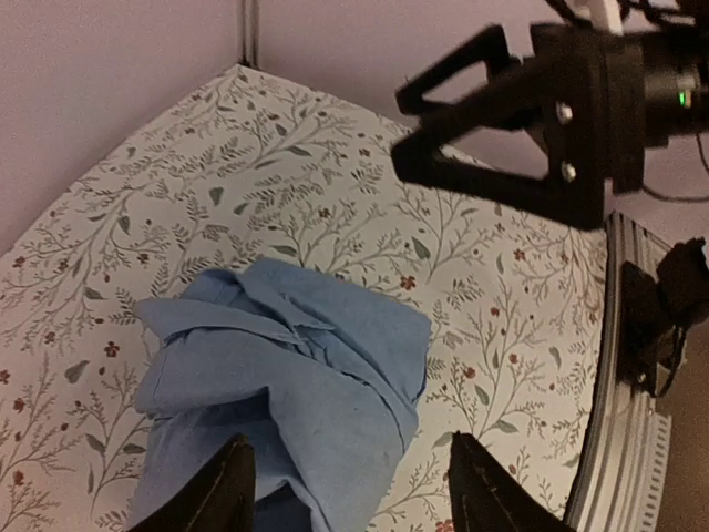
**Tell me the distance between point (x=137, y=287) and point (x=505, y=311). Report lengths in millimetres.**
About 400 mm.

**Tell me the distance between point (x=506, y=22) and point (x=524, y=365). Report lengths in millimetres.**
About 444 mm.

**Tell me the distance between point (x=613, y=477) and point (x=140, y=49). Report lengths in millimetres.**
About 805 mm.

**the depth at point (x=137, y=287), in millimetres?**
About 351 mm.

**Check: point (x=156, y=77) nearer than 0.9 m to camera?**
Yes.

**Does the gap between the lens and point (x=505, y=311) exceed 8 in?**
Yes.

